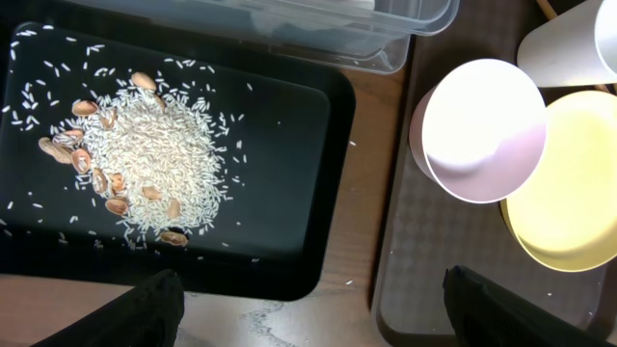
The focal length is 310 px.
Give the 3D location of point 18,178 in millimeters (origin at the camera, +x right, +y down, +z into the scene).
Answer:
(-227, 4, 240)

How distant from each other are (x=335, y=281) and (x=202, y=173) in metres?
0.159

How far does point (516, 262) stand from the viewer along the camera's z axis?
33.3 cm

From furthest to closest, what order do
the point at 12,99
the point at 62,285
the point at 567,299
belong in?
the point at 567,299 → the point at 62,285 → the point at 12,99

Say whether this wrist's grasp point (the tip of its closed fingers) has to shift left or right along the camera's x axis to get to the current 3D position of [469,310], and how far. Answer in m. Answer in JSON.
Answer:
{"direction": "right", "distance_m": 0.040}

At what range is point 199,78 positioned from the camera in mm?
256

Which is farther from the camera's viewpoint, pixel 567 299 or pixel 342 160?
pixel 567 299

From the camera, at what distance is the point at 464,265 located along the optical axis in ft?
1.053

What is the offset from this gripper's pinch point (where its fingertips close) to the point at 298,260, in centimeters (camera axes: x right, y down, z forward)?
(-1.1, 4.6, 19.3)

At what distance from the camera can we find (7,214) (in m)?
0.242

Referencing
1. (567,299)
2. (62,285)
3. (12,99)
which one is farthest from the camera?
(567,299)

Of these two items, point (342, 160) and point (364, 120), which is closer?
point (342, 160)

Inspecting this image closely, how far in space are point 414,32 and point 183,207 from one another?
0.218 m

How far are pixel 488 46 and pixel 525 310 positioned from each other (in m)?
0.309

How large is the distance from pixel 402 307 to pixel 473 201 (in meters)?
0.130

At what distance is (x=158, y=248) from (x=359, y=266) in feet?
0.596

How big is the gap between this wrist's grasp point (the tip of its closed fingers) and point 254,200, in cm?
18.7

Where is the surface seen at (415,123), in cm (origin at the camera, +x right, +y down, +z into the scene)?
(9.2, -4.5, 27.8)

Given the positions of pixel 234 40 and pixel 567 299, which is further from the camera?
pixel 567 299

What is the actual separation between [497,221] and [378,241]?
132mm

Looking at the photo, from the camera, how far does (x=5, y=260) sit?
0.232m

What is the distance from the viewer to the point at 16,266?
9.08 inches

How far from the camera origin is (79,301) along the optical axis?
0.258 metres

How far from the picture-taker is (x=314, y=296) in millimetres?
298

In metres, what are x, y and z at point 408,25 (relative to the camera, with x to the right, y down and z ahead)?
(0.058, -0.089, 0.187)

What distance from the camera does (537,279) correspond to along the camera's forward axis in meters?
0.339

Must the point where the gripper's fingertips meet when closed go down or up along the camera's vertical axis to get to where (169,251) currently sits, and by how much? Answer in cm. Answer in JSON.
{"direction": "down", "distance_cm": 3.2}
